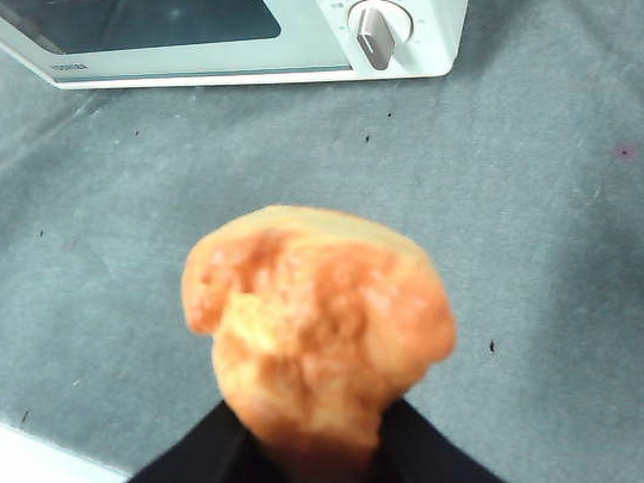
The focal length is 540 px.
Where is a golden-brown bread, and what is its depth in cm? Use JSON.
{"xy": [319, 330], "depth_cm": 8.3}
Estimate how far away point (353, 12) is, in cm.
29.4
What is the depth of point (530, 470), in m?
0.27
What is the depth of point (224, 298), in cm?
8.9
